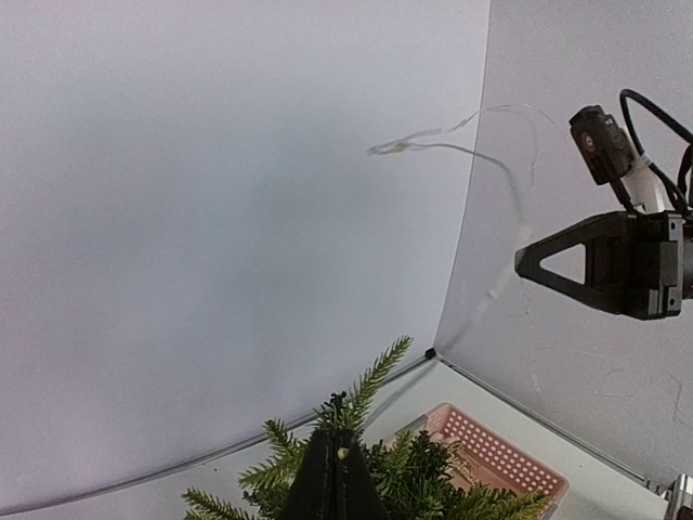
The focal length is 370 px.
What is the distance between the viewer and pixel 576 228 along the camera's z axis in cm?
20.0

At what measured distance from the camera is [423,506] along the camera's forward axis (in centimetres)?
18.8

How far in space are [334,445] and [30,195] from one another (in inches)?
16.34

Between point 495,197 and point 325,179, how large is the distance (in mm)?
429

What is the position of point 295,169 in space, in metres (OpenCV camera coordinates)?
(-0.059, -0.120, 0.515)

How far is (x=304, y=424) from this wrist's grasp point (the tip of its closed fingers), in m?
0.662

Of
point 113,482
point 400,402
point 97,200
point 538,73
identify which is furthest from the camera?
point 400,402

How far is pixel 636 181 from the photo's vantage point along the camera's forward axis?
194mm

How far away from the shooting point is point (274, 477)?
0.586 feet

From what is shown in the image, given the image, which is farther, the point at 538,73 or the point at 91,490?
the point at 538,73

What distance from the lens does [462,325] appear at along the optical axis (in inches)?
35.26

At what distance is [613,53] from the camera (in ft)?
1.602

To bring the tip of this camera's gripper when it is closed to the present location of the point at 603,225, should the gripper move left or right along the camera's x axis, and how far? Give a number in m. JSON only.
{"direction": "right", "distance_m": 0.168}

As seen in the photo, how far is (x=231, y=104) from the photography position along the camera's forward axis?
423 mm

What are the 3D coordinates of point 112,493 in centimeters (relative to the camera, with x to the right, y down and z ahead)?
(-37.0, 39.5, 44.0)

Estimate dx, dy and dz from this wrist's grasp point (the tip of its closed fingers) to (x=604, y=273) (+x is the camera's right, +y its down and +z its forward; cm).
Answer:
(17.4, -4.0, 10.2)

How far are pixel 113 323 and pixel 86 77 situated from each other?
0.987ft

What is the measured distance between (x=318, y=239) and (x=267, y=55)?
0.291 m

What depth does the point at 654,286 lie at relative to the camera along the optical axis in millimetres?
165

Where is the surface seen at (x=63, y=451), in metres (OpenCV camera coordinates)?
(-0.414, 0.299, 0.396)

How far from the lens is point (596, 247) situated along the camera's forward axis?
0.204 m

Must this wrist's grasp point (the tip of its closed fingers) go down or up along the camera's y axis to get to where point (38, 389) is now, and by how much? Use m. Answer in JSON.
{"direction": "down", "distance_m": 0.128}

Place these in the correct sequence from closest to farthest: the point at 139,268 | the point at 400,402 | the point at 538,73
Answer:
the point at 139,268 < the point at 538,73 < the point at 400,402

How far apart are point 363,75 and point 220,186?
0.281 metres

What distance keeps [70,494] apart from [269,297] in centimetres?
50.3

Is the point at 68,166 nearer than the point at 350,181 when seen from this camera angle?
Yes

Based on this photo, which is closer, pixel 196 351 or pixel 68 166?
pixel 68 166
